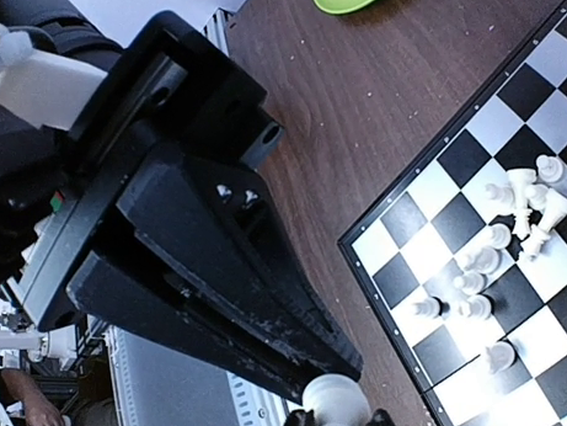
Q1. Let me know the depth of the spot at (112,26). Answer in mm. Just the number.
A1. 652

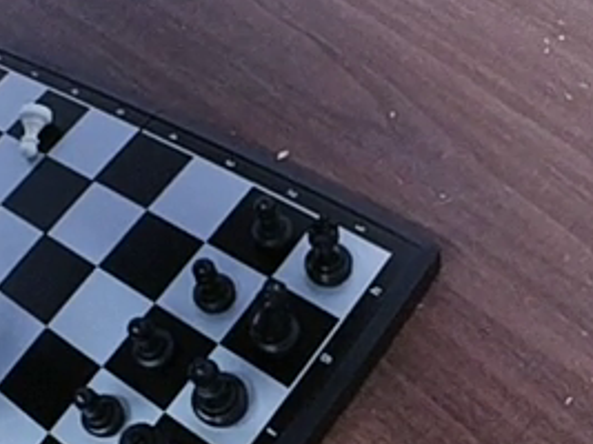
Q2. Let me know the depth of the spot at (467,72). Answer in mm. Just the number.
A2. 351

